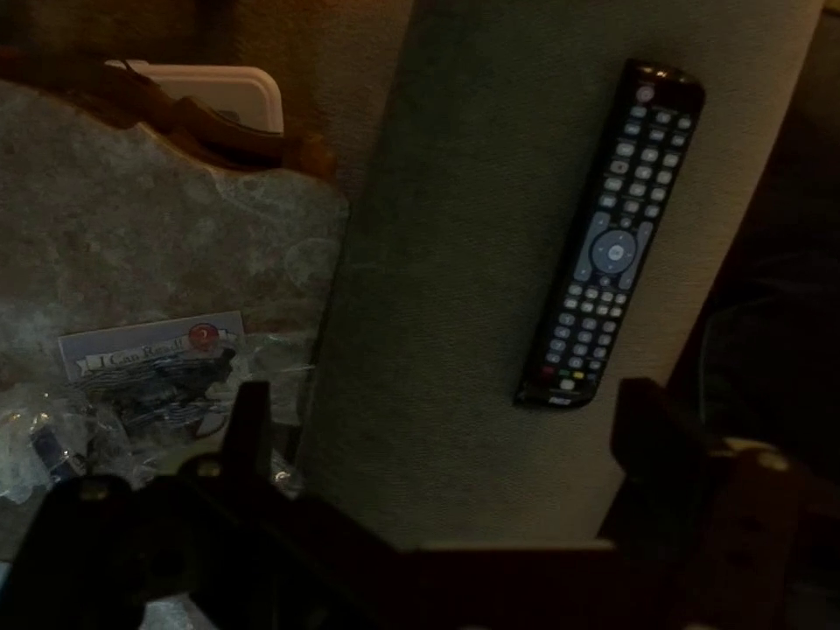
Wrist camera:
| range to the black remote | 14 in |
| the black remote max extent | 8 in |
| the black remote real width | 2 in |
